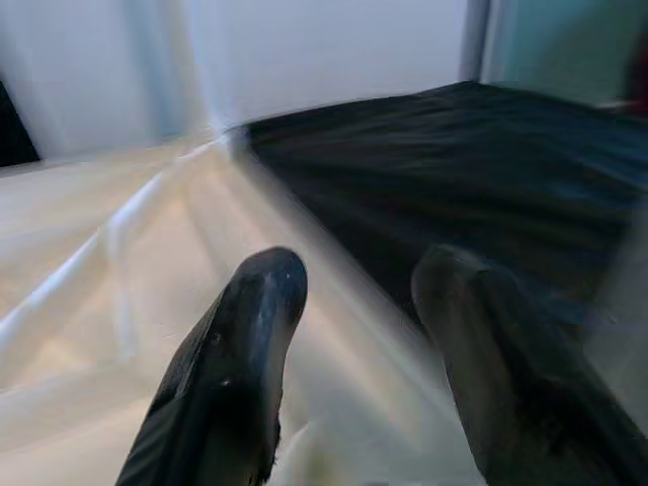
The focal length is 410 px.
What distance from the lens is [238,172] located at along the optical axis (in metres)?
0.440

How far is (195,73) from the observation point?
49.8 cm

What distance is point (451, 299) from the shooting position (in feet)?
0.262

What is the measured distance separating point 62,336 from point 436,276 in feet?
0.858

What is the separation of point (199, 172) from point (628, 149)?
0.492 metres

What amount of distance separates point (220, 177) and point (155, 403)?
0.399m

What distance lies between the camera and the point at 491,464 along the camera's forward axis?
0.068m

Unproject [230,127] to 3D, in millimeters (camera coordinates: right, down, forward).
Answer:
(-137, -155, 566)

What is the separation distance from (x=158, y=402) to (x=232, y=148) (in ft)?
1.537

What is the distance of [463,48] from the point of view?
36.30 inches

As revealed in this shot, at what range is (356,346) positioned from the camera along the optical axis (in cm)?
21.3

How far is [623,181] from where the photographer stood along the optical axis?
1.306 ft

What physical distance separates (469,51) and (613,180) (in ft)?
2.132

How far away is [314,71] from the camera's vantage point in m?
0.790

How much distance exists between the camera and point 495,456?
66 millimetres

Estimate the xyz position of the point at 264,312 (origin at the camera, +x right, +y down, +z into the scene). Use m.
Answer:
(-0.011, 0.012, 0.070)

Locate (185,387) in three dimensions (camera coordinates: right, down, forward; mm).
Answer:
(-22, 22, 61)
